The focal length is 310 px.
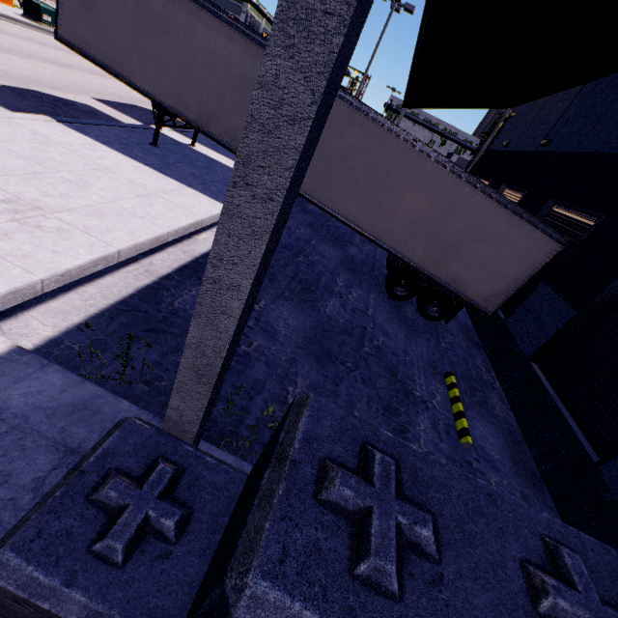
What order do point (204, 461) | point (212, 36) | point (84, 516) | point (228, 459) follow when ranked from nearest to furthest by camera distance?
point (84, 516) < point (204, 461) < point (228, 459) < point (212, 36)

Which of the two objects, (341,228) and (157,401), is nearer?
(157,401)

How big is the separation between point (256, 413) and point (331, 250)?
25.1ft

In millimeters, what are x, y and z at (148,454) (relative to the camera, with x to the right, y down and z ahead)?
(-1071, 968, 2059)

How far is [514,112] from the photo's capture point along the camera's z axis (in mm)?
18234

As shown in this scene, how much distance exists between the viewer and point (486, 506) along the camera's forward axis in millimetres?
1566

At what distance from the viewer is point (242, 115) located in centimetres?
868

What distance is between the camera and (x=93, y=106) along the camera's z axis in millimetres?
11508

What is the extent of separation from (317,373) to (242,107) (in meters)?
7.64

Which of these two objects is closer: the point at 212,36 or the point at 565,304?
the point at 565,304

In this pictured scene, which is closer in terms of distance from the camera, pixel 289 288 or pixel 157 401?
pixel 157 401

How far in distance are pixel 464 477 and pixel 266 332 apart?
14.9 ft

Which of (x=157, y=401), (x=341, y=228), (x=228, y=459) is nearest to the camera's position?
(x=228, y=459)

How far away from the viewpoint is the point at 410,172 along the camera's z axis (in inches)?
328

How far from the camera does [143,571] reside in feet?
5.29

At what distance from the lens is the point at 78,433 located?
2.87 m

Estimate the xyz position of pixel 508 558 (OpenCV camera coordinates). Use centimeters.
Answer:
(89, 112, 138)

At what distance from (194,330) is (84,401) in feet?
7.26

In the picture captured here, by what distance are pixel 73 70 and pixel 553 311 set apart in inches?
873

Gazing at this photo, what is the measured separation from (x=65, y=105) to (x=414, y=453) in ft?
47.1

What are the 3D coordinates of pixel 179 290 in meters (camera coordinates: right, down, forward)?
(-2.36, -0.34, 5.61)

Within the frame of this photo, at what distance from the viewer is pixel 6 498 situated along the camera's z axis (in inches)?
91.8

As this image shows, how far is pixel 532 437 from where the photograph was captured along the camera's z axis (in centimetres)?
652
